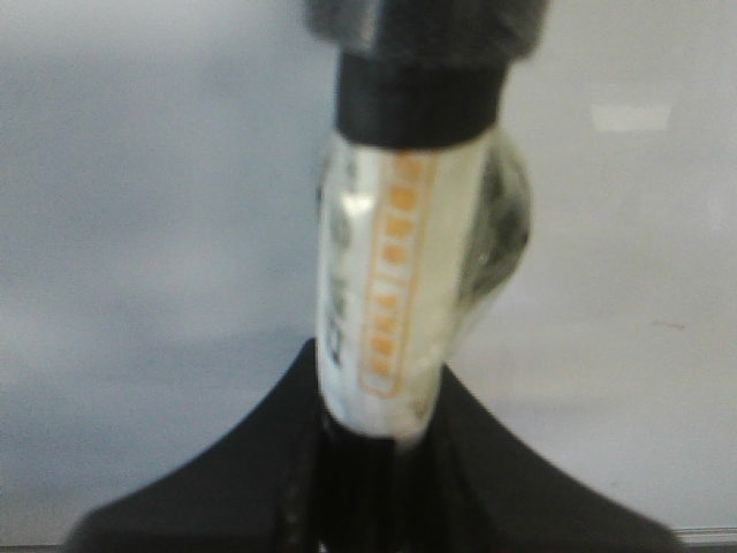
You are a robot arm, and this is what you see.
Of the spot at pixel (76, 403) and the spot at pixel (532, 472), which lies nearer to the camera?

The spot at pixel (532, 472).

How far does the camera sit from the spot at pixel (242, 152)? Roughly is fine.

Approx. 9 centimetres.

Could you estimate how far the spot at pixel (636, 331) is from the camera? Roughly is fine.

Approx. 12 centimetres.

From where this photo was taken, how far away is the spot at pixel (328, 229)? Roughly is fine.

Approx. 7 centimetres.

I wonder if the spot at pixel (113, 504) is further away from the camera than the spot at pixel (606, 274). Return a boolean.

False

